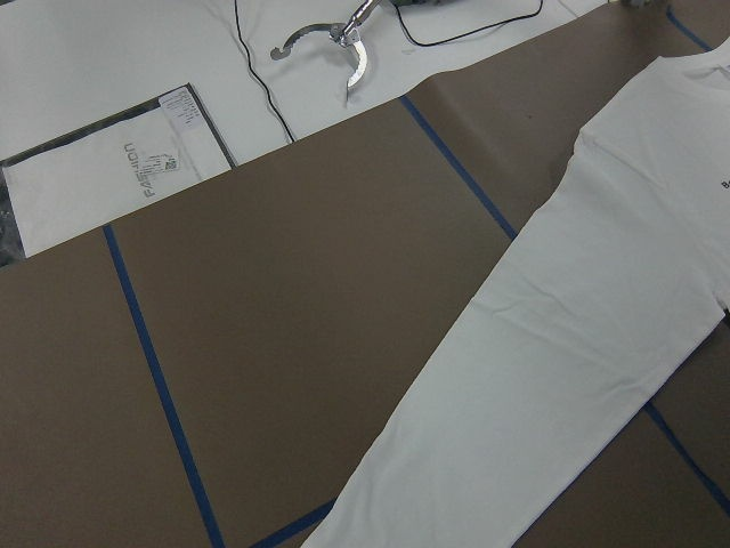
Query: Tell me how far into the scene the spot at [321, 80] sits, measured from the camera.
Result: 86.3 cm
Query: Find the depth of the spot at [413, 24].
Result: 91.6 cm
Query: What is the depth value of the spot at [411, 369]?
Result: 52.2 cm
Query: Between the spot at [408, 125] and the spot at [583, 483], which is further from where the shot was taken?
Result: The spot at [408, 125]
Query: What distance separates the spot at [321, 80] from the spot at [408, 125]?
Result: 26.4 cm
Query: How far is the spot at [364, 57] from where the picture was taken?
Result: 86.8 cm
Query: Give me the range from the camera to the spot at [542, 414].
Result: 49.5 cm
